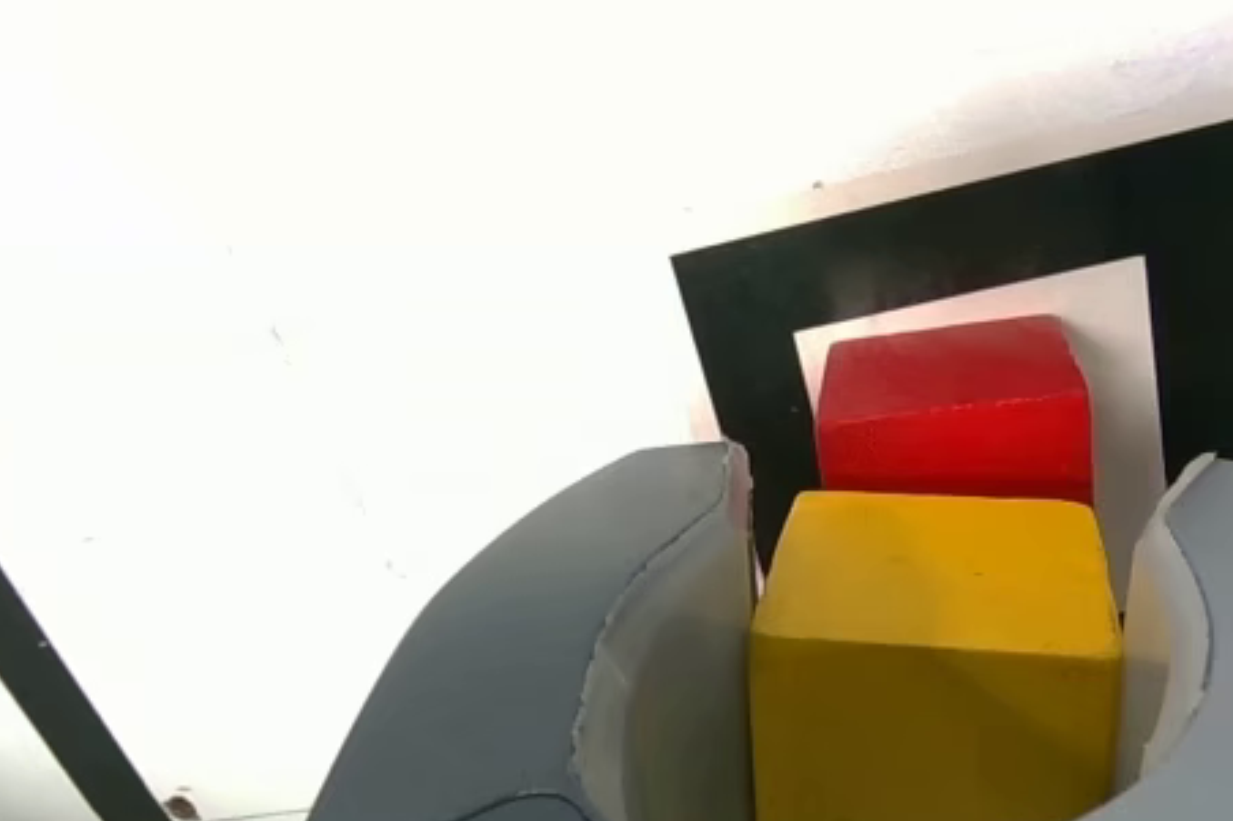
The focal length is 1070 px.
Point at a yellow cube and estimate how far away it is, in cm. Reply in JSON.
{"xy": [898, 666], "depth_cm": 11.4}
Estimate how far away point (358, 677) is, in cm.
24.3
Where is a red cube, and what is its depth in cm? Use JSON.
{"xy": [969, 407], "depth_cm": 15.7}
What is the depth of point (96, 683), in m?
0.25
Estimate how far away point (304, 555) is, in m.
0.23
